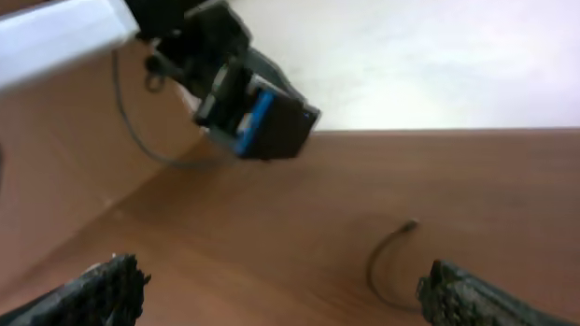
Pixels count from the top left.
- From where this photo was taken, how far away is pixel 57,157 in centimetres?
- 80.0 centimetres
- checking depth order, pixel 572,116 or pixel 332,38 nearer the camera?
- pixel 572,116
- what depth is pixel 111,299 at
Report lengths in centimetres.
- 7.9 centimetres
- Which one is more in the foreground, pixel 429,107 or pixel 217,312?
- pixel 217,312
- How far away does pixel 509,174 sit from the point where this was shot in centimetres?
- 45.8 centimetres
